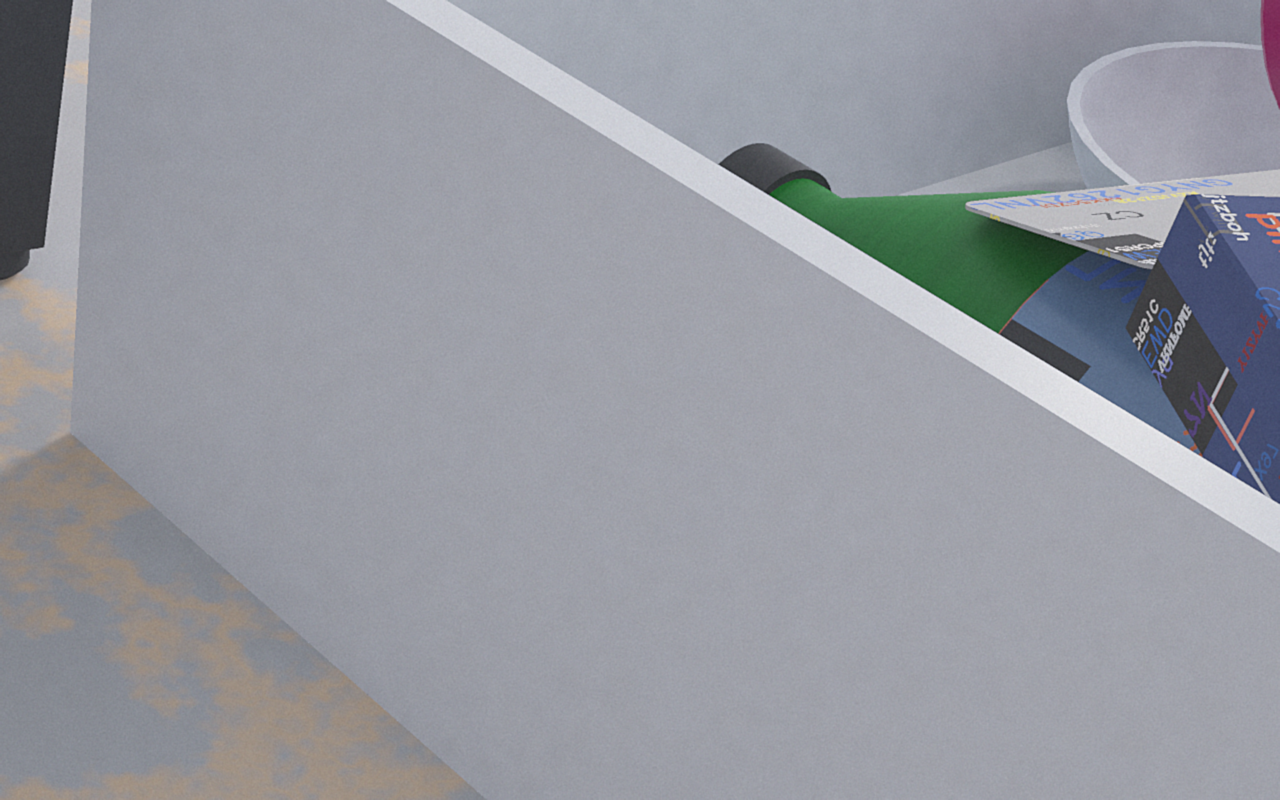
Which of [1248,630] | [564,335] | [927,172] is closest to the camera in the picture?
[1248,630]

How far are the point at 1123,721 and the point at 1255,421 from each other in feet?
0.251

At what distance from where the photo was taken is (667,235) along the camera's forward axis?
0.339m

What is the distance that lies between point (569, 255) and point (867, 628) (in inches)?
2.72

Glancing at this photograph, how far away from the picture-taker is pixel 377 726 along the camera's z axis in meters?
0.417

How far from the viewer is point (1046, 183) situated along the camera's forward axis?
2.087 feet

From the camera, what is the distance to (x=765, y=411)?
334 millimetres

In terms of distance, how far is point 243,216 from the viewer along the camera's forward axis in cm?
41.4

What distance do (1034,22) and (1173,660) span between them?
0.352 m

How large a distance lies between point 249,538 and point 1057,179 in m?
0.277

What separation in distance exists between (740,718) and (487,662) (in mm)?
57

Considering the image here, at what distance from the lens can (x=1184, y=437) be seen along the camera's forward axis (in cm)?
41.7

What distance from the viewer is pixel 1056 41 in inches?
24.89

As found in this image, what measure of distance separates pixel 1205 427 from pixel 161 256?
0.180 m

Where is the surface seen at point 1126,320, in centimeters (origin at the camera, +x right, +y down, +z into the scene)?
(8.4, -1.4, 43.3)

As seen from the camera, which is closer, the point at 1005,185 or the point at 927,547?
the point at 927,547

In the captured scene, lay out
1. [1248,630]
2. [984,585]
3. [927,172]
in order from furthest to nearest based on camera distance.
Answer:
1. [927,172]
2. [984,585]
3. [1248,630]

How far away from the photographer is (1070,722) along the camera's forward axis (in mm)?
308

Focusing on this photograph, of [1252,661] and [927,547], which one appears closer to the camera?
[1252,661]

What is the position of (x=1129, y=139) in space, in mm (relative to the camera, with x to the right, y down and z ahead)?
(121, -64, 621)

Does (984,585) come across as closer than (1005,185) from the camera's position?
Yes

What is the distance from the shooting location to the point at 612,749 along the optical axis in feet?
1.239

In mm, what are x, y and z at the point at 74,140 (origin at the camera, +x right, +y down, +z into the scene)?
(-130, -60, 579)
